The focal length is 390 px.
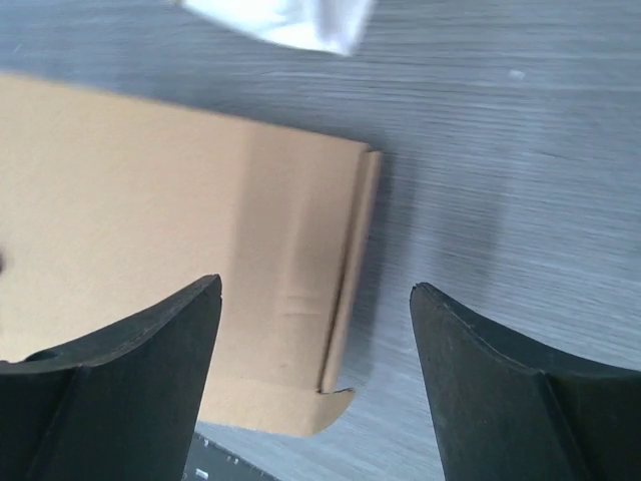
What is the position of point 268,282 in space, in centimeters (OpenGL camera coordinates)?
(-3.0, -2.4, -22.1)

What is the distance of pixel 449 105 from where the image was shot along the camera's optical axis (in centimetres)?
20.4

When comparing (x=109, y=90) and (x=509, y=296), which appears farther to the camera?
(x=109, y=90)

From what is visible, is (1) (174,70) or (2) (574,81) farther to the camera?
(1) (174,70)

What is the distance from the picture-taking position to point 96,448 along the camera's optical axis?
0.228ft

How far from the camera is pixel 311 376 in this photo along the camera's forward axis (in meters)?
0.223

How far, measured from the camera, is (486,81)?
0.196 meters

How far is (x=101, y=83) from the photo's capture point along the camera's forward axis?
1.045 feet

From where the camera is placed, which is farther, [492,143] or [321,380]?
[321,380]

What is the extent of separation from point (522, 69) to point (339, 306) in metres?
0.153

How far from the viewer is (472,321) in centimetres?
10.0

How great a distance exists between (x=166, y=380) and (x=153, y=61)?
27.1cm

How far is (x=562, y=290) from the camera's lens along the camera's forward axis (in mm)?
192

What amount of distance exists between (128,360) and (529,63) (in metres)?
0.207

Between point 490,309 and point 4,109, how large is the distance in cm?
28.8

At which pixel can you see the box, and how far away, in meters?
(150,250), 0.221 meters

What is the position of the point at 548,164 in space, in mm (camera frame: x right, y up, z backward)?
(109, 36, -188)

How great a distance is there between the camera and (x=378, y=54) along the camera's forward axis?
0.714 feet
